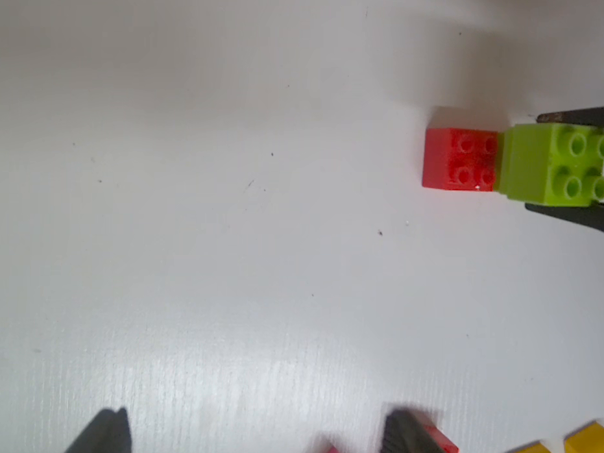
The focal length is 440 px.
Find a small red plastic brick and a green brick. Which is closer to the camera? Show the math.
Small red plastic brick: pixel (459, 153), depth: about 23.7 cm
Green brick: pixel (554, 156), depth: about 20.7 cm
Compare the depths: 20.7 < 23.7
Answer: green brick
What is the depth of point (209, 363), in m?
0.22
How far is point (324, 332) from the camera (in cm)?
24.1
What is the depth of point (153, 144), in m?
0.21
